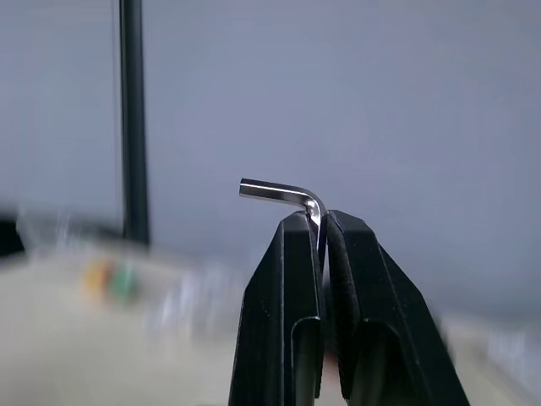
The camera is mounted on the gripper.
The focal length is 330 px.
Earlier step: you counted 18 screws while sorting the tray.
Q1. The spot at pixel 86,102: more than 70 in from the lens or not? Return a boolean.
A1. false

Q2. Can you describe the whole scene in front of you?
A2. My black gripper fingers are holding a shiny, bent metal rod that looks like a hex key. Behind it is a blurry pale surface with some indistinct items, including orange and green patches on the left. A plain grayish wall and a dark vertical post are in the background.

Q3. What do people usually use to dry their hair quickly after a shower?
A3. A hair dryer

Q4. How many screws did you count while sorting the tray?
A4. 18 screws

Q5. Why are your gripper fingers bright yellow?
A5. They aren't; they're black.

Q6. Which of the loose hex key seen at 275,192 and the spot at pixel 246,297 is the camera farther from?
A6. loose hex key seen at 275,192

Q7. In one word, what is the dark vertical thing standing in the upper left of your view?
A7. Post

